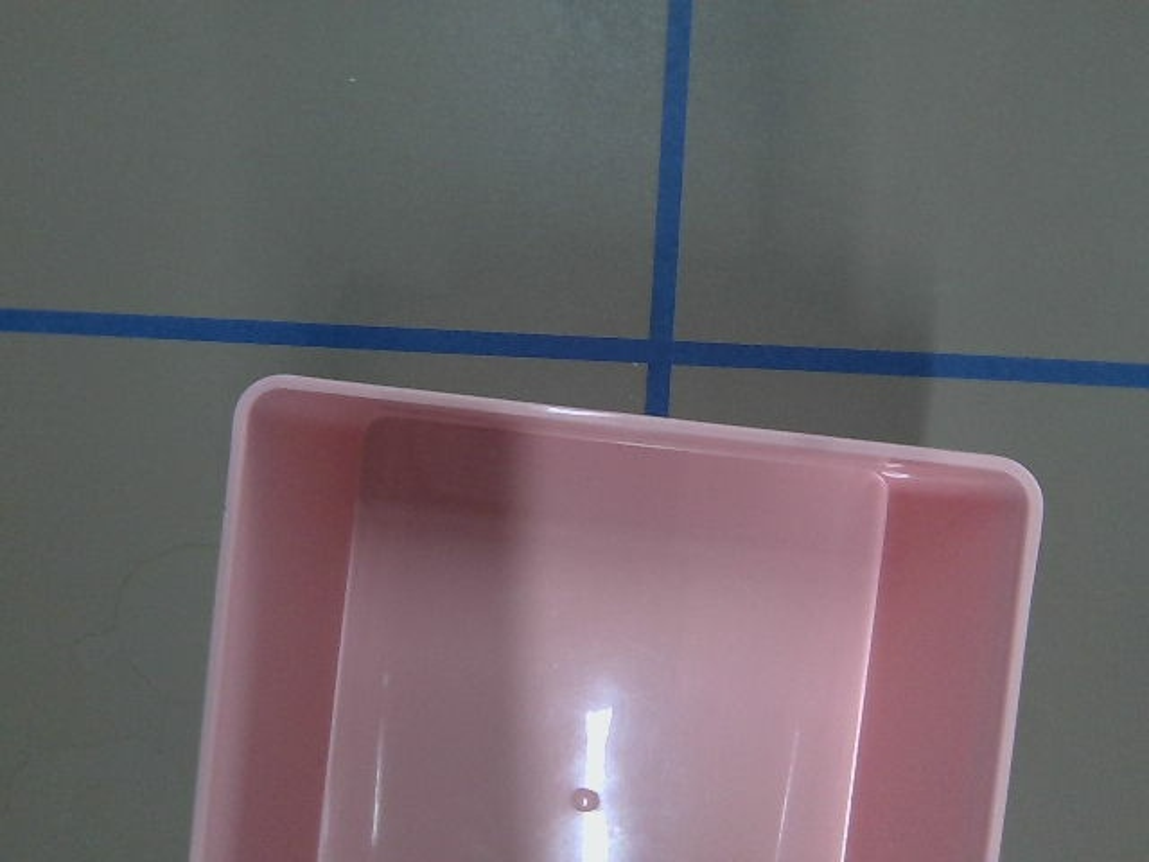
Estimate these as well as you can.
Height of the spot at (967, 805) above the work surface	87 mm
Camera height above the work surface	352 mm
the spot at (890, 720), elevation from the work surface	26 mm
